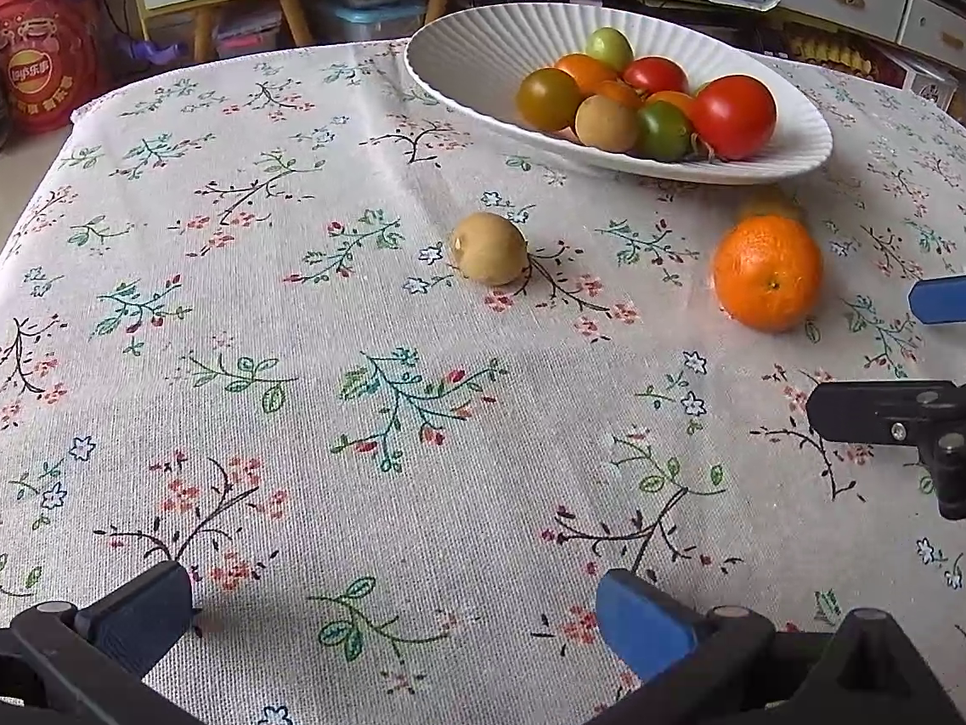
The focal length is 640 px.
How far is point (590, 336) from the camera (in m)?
0.201
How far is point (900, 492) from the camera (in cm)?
15.9
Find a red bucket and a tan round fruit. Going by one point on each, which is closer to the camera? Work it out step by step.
Red bucket: at (42, 41), depth ≈ 91.3 cm
Tan round fruit: at (486, 244), depth ≈ 20.5 cm
Compare the depths: 20.5 < 91.3
Answer: tan round fruit
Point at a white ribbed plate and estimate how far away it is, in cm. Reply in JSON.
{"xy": [471, 60], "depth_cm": 28.3}
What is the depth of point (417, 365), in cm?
19.4
